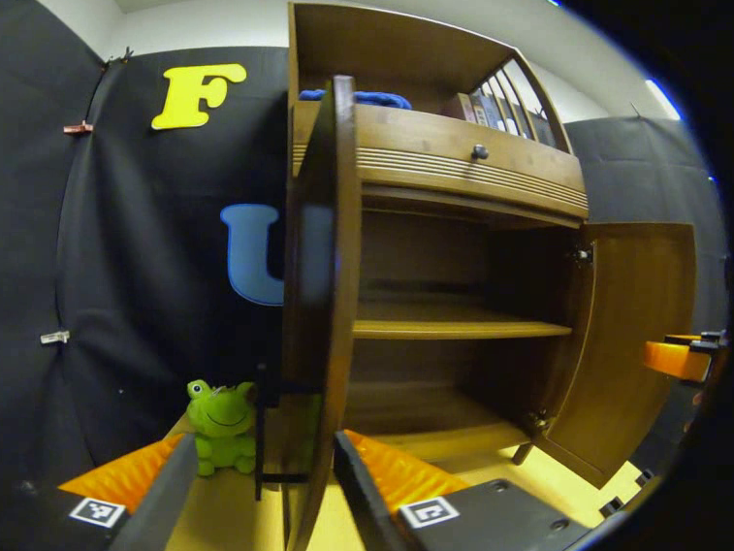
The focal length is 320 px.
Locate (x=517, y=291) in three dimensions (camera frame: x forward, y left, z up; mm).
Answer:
(751, -404, -39)

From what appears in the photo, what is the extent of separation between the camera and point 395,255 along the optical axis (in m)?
0.797

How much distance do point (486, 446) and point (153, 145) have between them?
1.230 m

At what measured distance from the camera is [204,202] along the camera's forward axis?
0.740 m

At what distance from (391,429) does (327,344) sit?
0.601 meters

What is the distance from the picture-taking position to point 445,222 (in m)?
0.827

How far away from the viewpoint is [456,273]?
2.753 ft

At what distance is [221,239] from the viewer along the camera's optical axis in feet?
2.498

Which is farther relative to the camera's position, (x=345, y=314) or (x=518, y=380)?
(x=518, y=380)

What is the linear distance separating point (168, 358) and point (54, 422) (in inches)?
17.77

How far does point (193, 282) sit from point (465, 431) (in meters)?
0.828

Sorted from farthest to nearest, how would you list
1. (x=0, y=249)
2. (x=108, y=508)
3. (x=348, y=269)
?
(x=0, y=249) → (x=348, y=269) → (x=108, y=508)

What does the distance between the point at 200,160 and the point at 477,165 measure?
0.714 meters

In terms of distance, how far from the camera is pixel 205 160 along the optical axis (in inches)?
28.84

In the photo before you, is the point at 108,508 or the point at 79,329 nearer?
the point at 108,508

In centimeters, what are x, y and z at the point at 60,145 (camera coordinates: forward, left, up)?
(46.8, 79.1, 45.9)

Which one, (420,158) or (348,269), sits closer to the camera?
(348,269)

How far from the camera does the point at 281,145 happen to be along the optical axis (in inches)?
31.19

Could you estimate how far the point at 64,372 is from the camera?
525 mm

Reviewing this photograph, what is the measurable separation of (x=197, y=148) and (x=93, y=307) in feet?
2.026

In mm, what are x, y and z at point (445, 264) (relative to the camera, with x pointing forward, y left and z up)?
(831, -217, 35)

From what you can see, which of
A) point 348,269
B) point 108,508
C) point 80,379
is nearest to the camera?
point 108,508

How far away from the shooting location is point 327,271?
15.2 cm
